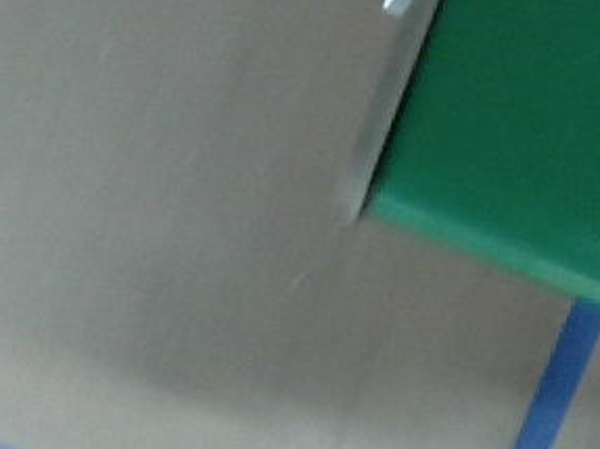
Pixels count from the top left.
Question: What distance is the surface at (289, 49) from the camera at? Answer in a sentence.
Answer: Measured from the camera, the surface at (289, 49) is 10.2 in away.

Question: At what distance from the camera does the surface at (389, 270) appear? Answer in a sentence.
Answer: The depth at the surface at (389, 270) is 10.1 in.

Question: From this vantage point, how far off is the surface at (107, 301)? Answer in a sentence.
Answer: The camera sees the surface at (107, 301) at a depth of 10.4 in.

Question: How far into the scene is the surface at (210, 13), counting from the camera? Answer in a sentence.
Answer: The surface at (210, 13) sits 10.3 in from the camera.

Question: Tell me the distance from the viewpoint to the surface at (28, 333). Answer in a sentence.
Answer: In camera coordinates, the surface at (28, 333) has a depth of 10.5 in.

Question: Looking at this photo, what's the depth of the surface at (381, 53)? Answer in a sentence.
Answer: The camera's distance to the surface at (381, 53) comes out to 10.1 in.

Question: The surface at (17, 351): less than 5.7 in from camera? Write 1 for yes and 0 for no.
Answer: 0

